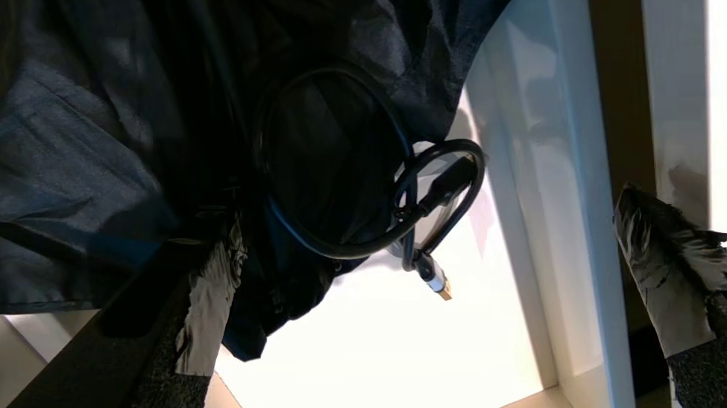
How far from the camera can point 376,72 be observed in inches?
5.46

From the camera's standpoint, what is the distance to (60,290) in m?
0.129

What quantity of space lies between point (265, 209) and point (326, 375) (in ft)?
0.551

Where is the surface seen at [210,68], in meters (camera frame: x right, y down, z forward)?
(-0.038, -0.034, 0.124)

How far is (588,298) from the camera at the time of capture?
0.201 m

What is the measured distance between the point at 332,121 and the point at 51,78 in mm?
67

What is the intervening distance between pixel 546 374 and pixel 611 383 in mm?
89

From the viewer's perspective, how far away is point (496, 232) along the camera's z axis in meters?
0.253

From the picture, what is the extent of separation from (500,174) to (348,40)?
128 millimetres

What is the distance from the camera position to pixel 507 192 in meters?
0.241

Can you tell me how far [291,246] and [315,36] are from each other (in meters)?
0.059

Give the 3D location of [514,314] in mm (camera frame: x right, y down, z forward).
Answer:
(90, 66, 279)

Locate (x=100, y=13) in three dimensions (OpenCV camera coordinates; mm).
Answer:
(-62, -45, 119)

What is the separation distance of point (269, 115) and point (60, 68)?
0.048m

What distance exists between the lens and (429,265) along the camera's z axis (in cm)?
23.6

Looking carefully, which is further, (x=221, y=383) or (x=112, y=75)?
(x=221, y=383)

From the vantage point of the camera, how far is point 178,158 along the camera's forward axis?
124 mm

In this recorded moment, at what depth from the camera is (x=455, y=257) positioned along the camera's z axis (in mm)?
255

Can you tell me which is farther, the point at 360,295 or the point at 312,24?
the point at 360,295

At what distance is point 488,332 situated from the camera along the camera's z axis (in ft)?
0.923

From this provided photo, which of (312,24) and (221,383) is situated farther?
(221,383)
